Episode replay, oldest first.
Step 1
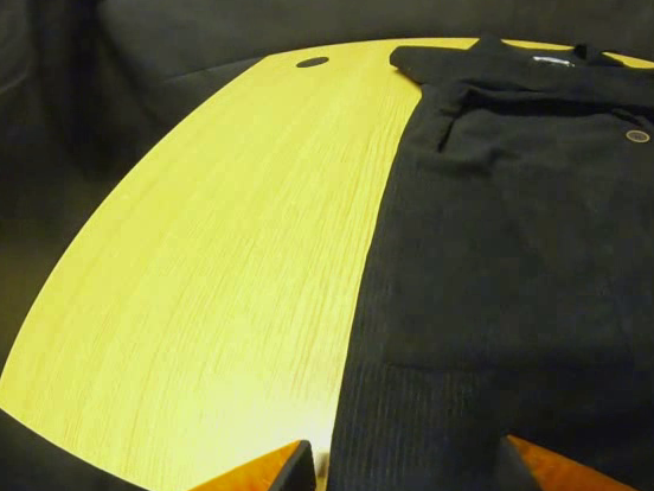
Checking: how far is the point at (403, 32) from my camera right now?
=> ~64.4 centimeters
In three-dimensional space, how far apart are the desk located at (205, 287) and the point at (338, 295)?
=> ~8.6 centimeters
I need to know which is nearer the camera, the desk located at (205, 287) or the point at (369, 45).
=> The desk located at (205, 287)
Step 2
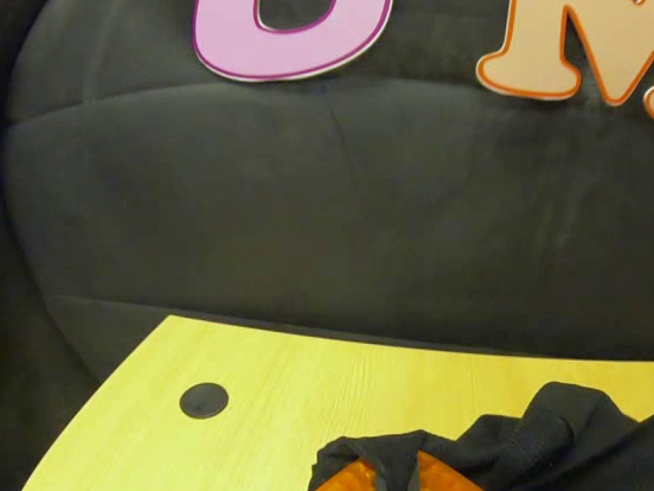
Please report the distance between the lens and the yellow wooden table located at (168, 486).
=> ~23.0 centimeters
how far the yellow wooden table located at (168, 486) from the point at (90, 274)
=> ~52.3 centimeters
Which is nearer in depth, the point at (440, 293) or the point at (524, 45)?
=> The point at (524, 45)
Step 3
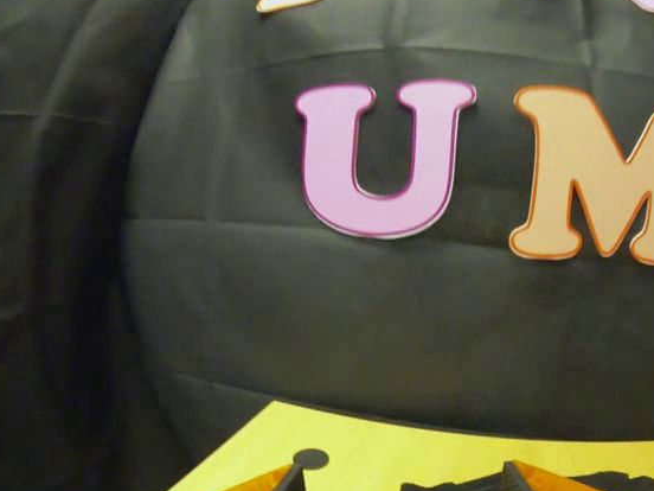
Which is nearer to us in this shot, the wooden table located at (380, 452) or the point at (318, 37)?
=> The wooden table located at (380, 452)
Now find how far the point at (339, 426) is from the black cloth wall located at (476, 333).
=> ~28.2 centimeters
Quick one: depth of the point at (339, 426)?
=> ~53.8 centimeters
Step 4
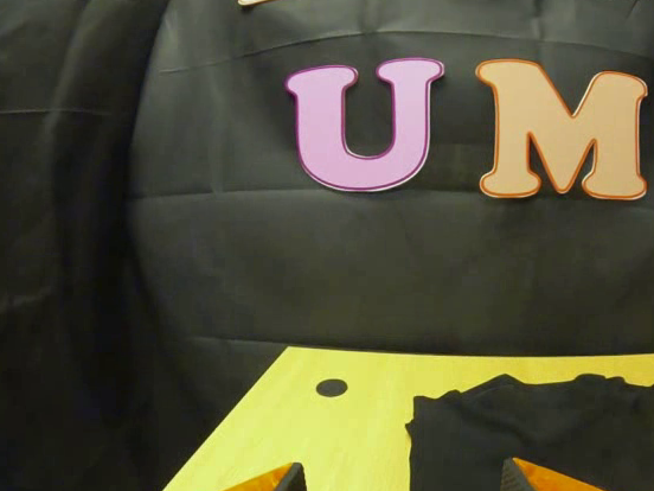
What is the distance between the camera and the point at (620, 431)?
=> ~30.0 centimeters
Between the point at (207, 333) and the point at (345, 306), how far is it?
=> ~39.3 centimeters
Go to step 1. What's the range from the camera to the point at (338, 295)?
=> ~19.5 centimeters
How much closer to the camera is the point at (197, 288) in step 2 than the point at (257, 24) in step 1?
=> 14.6 centimeters
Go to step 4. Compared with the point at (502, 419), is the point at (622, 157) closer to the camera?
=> No
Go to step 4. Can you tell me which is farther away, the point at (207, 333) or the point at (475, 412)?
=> The point at (207, 333)
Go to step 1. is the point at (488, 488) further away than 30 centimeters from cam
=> No
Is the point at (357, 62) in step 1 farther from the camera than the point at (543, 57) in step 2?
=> Yes
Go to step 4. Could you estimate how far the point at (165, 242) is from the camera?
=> ~92.3 centimeters
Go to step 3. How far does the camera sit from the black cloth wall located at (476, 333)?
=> ~54.6 centimeters
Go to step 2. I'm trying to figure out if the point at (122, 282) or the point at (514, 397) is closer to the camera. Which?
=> The point at (514, 397)
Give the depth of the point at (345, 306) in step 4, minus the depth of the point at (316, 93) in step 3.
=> 11.2 centimeters
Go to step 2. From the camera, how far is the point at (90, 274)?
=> ~61.5 centimeters
